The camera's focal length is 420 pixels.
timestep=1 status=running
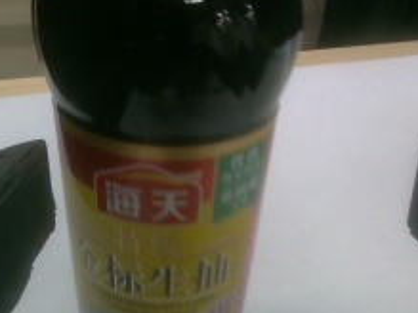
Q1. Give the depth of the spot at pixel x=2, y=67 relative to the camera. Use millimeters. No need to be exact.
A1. Roughly 1357mm.

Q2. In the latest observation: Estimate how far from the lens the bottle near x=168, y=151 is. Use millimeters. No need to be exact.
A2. Roughly 90mm.

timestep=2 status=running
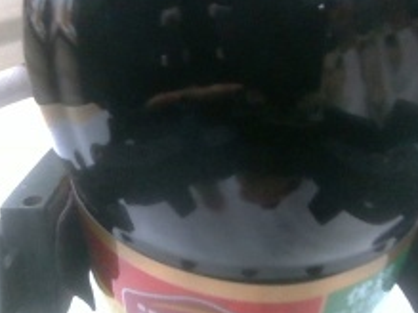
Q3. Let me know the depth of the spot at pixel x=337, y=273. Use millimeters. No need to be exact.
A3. Roughly 66mm.

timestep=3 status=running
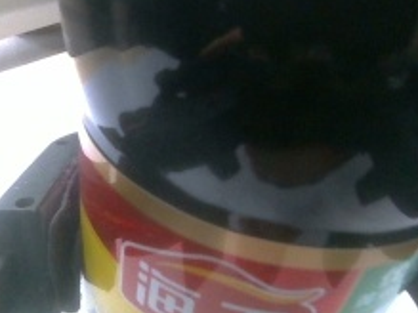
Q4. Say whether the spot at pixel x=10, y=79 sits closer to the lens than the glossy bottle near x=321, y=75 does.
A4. No.

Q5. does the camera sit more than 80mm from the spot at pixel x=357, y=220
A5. No.

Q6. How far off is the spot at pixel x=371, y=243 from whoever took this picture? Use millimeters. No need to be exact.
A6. Roughly 58mm.

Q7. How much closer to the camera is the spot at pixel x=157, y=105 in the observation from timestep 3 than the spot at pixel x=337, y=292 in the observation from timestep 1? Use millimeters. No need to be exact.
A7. 178mm.

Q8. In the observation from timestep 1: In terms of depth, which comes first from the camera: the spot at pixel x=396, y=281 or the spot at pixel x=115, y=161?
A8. The spot at pixel x=115, y=161.

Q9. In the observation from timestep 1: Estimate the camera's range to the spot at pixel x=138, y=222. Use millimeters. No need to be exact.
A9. Roughly 100mm.

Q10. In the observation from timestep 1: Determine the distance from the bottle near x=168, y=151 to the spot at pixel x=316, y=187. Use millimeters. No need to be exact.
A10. Roughly 231mm.

